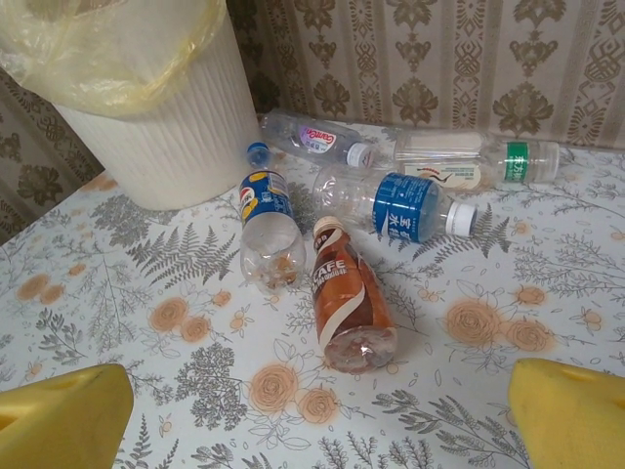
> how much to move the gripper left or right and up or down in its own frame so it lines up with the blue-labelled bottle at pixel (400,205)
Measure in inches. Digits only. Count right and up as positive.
+3, -2
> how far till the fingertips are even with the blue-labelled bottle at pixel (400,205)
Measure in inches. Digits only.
10
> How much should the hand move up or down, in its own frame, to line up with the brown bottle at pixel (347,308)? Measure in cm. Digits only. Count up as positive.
-9
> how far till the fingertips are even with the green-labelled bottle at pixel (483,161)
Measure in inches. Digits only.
12
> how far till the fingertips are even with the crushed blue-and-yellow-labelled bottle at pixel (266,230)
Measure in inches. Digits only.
10
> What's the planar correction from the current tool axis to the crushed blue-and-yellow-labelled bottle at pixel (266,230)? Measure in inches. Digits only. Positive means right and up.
-2, -3
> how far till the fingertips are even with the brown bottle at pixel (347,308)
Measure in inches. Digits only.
6
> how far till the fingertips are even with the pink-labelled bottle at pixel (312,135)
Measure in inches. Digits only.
17
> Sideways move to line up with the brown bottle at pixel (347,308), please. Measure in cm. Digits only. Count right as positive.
+2
